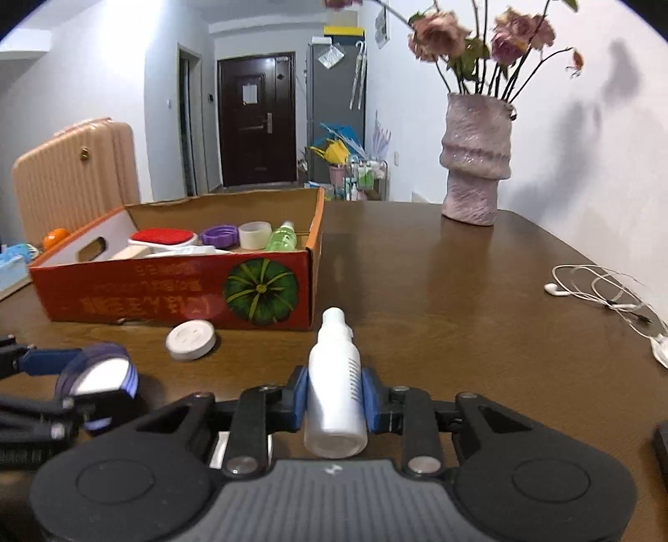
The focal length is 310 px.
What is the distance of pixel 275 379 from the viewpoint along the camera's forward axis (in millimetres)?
207

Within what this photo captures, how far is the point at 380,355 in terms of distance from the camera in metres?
0.231

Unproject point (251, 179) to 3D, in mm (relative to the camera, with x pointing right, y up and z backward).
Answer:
(-1305, 1867, -4492)

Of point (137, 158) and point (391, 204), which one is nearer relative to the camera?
point (391, 204)

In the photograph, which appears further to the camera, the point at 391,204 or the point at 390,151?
the point at 390,151

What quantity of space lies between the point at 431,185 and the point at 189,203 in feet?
3.669

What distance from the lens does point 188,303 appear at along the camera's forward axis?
23.7cm

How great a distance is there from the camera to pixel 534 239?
48.0cm

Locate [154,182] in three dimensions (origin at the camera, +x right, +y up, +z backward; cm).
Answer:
(-170.3, 110.0, -243.0)

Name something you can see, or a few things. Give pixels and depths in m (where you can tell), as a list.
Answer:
- white spray bottle [335, 396]: 0.129 m
- orange [54, 238]
- box [175, 288]: 0.228 m
- suitcase [71, 175]

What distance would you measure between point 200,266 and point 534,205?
69.8 centimetres

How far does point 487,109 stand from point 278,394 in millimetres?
527

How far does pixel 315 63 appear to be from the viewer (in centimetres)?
232.6

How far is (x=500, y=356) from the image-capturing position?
224 millimetres

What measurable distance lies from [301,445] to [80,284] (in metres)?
0.252

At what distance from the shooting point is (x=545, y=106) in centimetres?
46.3

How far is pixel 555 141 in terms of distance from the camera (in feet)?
1.526

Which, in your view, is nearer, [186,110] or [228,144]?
[186,110]
